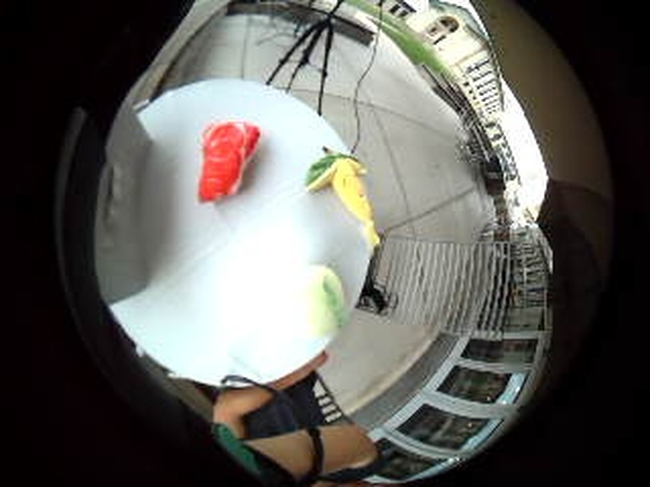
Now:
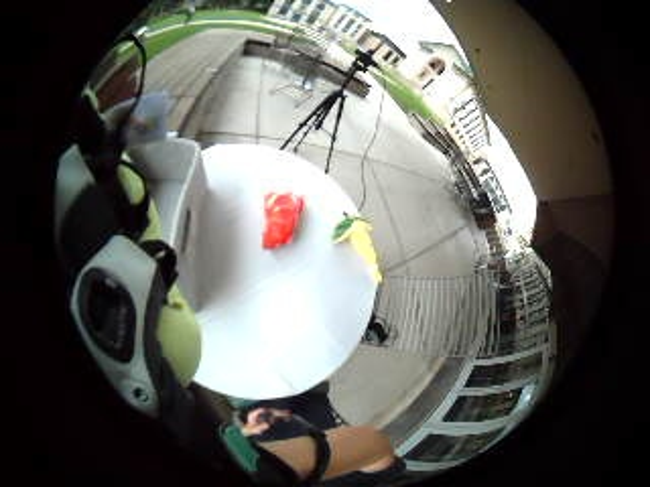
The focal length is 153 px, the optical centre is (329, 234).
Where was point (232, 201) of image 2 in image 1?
[173, 148]
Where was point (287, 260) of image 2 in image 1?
[236, 217]
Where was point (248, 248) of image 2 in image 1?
[185, 204]
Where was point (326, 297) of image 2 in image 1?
[294, 267]
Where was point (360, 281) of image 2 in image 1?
[349, 241]
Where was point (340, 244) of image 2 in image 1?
[317, 191]
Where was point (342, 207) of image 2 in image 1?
[322, 142]
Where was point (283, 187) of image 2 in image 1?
[234, 118]
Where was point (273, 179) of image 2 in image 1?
[222, 111]
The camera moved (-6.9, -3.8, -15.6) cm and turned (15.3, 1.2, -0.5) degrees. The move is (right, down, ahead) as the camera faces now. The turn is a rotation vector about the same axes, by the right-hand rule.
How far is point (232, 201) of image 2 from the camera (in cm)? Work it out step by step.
In image 1: (173, 148)
Lens distortion: too large to triangulate
Depth by eye ≈ 38.9 cm
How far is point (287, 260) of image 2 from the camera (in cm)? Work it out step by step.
In image 1: (236, 217)
Lens distortion: too large to triangulate
Depth by eye ≈ 42.4 cm
